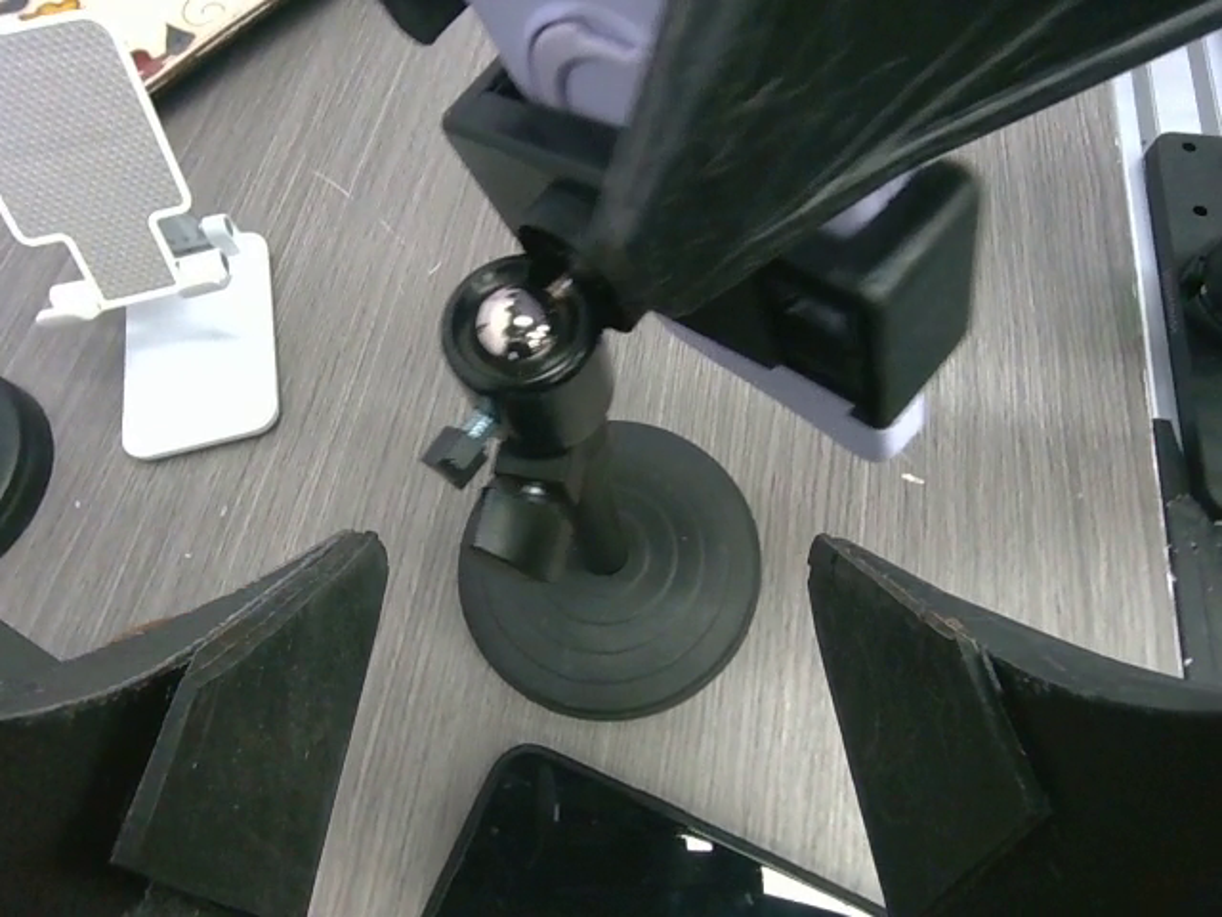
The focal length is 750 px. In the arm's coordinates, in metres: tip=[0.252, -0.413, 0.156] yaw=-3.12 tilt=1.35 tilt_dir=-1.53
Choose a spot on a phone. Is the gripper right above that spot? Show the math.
Phone: pixel (558, 841)
Spot straight below the gripper: (625, 678)
Gap right in the image ≈ -0.023 m
Gap up in the image ≈ -0.051 m
Image right, in the arm's axes = (cos(yaw), sin(yaw)) = (cos(-3.12), sin(-3.12)) = (-1.000, -0.022)
Image up, in the arm's axes = (-sin(yaw), cos(yaw)) = (0.022, -1.000)
Move = gap right · image right + gap up · image up = -0.023 · (-1.000, -0.022) + (-0.051) · (0.022, -1.000) = (0.022, 0.052) m
Goal = tip + move = (0.252, -0.413) + (0.022, 0.052) = (0.274, -0.361) m
Length of the move = √(0.022² + 0.052²) = 0.056 m
Lined up (within 0.02 m)? 0.056 ≥ 0.02, so no
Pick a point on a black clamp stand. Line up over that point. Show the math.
Black clamp stand: pixel (608, 562)
Spot straight below the gripper: (625, 678)
Gap right in the image ≈ -0.005 m
Gap up in the image ≈ 0.036 m
Image right, in the arm's axes = (cos(yaw), sin(yaw)) = (cos(-3.12), sin(-3.12)) = (-1.000, -0.022)
Image up, in the arm's axes = (-sin(yaw), cos(yaw)) = (0.022, -1.000)
Move = gap right · image right + gap up · image up = -0.005 · (-1.000, -0.022) + 0.036 · (0.022, -1.000) = (0.006, -0.036) m
Goal = tip + move = (0.252, -0.413) + (0.006, -0.036) = (0.258, -0.449) m
Length of the move = √(0.006² + (-0.036)²) = 0.036 m
Lined up before the move (within 0.02 m)? 0.036 ≥ 0.02, so no
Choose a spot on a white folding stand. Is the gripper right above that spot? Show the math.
White folding stand: pixel (90, 176)
Spot straight below the gripper: (625, 678)
Gap right in the image ≈ -0.188 m
Gap up in the image ≈ 0.163 m
Image right, in the arm's axes = (cos(yaw), sin(yaw)) = (cos(-3.12), sin(-3.12)) = (-1.000, -0.022)
Image up, in the arm's axes = (-sin(yaw), cos(yaw)) = (0.022, -1.000)
Move = gap right · image right + gap up · image up = -0.188 · (-1.000, -0.022) + 0.163 · (0.022, -1.000) = (0.192, -0.159) m
Goal = tip + move = (0.252, -0.413) + (0.192, -0.159) = (0.444, -0.572) m
Length of the move = √(0.192² + (-0.159)²) = 0.249 m
Lined up (within 0.02 m)? 0.249 ≥ 0.02, so no
